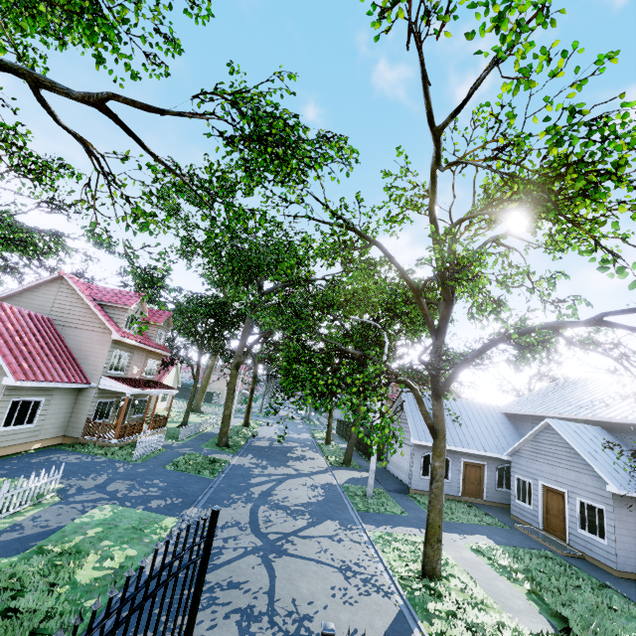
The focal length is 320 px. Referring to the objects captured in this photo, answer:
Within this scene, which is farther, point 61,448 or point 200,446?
point 200,446

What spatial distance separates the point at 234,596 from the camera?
7684mm

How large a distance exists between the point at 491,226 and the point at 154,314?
80.0 ft

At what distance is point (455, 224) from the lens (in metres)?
9.67

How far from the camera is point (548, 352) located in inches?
444

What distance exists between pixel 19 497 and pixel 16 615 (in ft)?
15.5

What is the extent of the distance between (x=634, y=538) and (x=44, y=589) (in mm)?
19439

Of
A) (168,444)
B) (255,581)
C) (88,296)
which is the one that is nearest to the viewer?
(255,581)

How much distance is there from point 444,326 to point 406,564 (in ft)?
27.0

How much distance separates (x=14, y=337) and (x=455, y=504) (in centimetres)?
2485

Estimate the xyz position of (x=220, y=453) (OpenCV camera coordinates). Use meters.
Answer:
(-6.92, 9.59, 22.48)

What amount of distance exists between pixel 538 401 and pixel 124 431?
2732 centimetres

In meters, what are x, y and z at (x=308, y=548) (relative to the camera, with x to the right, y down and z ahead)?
(-0.32, 7.82, 10.81)

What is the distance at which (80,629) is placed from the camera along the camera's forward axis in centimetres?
604

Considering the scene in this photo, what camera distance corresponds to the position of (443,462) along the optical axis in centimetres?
1075

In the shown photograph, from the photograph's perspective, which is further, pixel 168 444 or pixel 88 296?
pixel 168 444

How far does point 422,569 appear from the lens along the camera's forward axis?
10.2 meters

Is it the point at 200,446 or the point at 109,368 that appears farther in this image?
the point at 200,446

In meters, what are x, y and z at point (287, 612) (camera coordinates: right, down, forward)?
(-0.71, 6.90, 7.45)

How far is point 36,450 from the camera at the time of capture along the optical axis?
1596 centimetres

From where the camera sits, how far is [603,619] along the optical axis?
28.9ft

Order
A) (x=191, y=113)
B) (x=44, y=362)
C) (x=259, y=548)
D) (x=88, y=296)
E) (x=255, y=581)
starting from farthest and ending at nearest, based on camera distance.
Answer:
(x=88, y=296), (x=44, y=362), (x=259, y=548), (x=255, y=581), (x=191, y=113)

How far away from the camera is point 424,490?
19.9 m
